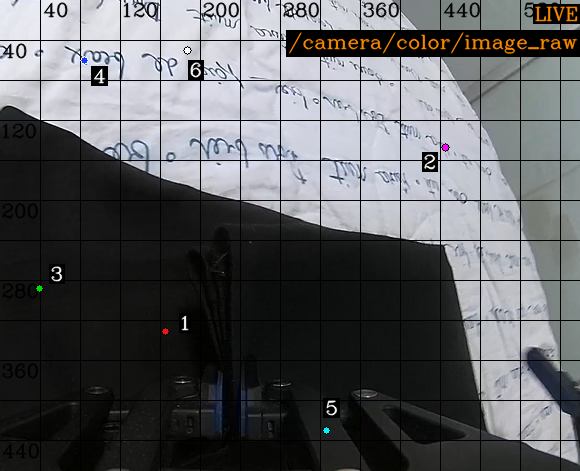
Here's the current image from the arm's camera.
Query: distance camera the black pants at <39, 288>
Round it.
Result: 12 cm
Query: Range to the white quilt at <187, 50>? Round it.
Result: 23 cm
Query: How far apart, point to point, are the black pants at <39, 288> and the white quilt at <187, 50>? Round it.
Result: 18 cm
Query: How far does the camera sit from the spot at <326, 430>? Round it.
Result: 8 cm
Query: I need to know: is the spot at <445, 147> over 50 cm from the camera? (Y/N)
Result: N
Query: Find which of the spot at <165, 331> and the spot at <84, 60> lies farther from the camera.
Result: the spot at <84, 60>
